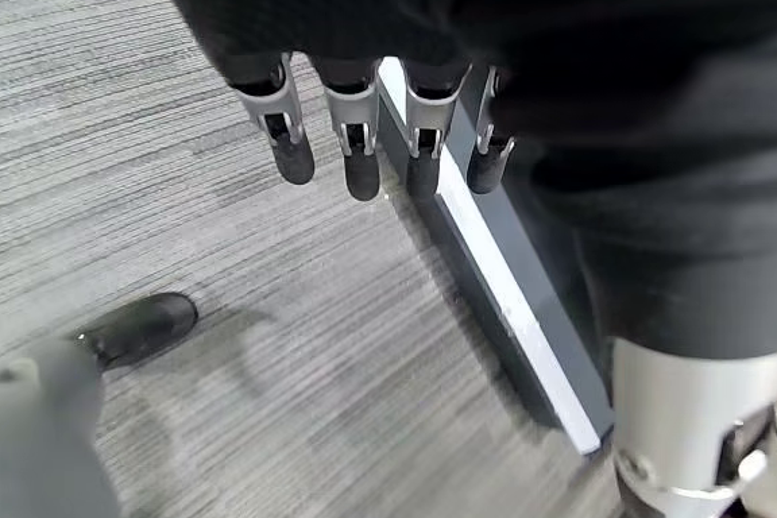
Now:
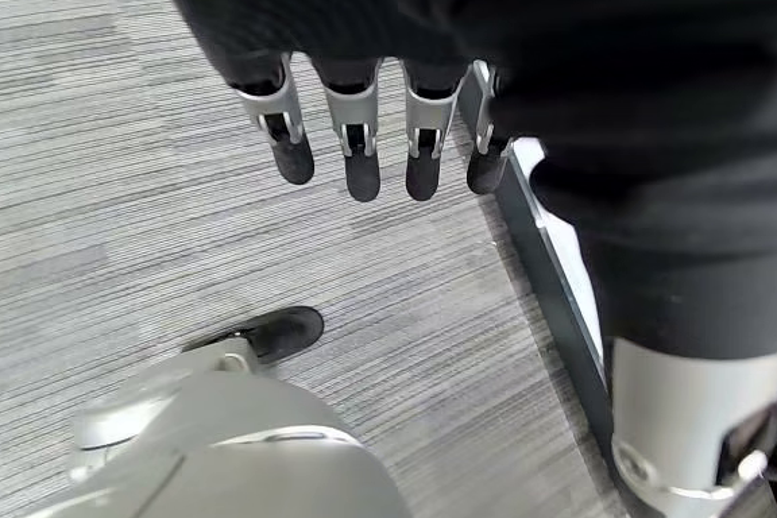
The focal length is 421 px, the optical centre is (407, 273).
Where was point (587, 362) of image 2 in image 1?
[489, 305]
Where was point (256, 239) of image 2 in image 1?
[93, 221]
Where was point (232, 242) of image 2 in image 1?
[61, 228]
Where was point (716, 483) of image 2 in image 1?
on the gripper
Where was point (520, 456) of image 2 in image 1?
[436, 407]
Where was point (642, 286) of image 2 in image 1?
on the gripper
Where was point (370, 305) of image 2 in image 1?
[252, 280]
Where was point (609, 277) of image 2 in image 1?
on the gripper
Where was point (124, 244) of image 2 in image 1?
out of view
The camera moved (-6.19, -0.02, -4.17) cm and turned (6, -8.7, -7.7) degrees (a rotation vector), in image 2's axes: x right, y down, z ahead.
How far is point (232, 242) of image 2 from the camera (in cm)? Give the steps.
In image 1: (61, 228)
Lens distortion: small
With the camera's turn undone = (61, 228) rotated by (-6, 8.7, 7.7) degrees = (165, 238)
Parallax in x = 165 - 232 = -67 px
Pixels from centre = 165 - 407 = -242 px
Depth = (focal length * move right - pixels from centre * move ahead) / parallax = (421 * (-6.19) - (-242) * (-4.17)) / (-67) = (-2605.99 - 1009.14) / (-67) = -3615.13 / (-67) = 54.0 cm
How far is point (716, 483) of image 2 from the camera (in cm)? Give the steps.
In image 1: it moves with the camera, so can't triangulate
Estimated depth ≈ 7.8 cm
